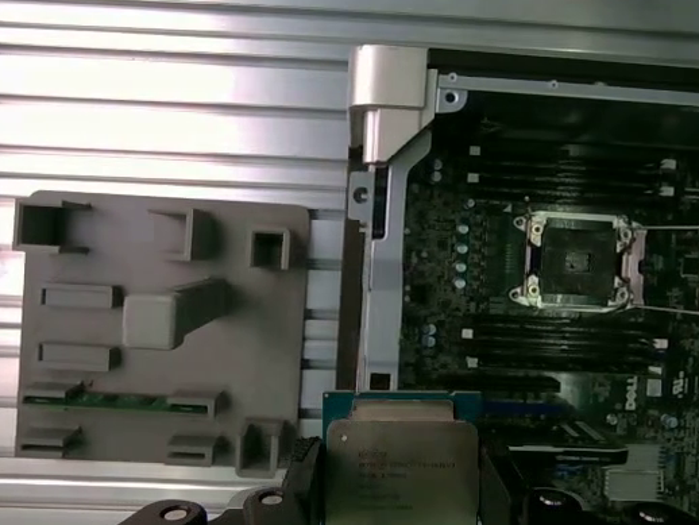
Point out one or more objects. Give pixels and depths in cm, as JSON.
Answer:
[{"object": "cpu", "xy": [402, 474], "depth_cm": 14.9}]

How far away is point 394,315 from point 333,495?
0.384 ft

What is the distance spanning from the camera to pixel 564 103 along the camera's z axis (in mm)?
271

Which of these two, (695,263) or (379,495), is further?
(695,263)

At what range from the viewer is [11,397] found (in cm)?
43.1

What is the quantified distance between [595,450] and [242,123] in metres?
0.345

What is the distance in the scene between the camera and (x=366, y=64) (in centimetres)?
25.6

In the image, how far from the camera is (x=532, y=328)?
407 mm

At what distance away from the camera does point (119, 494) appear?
0.433m

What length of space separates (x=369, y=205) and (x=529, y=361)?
21.5cm

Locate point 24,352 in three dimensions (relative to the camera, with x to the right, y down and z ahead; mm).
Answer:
(-252, 70, 422)

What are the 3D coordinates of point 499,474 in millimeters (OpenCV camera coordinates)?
(37, 52, 130)

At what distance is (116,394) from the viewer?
1.381 feet

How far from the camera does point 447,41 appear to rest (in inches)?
16.56

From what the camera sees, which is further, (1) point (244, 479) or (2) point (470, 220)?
(1) point (244, 479)

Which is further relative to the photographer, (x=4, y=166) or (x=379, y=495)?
(x=4, y=166)

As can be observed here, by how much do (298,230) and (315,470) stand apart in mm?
296

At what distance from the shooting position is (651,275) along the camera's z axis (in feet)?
1.336
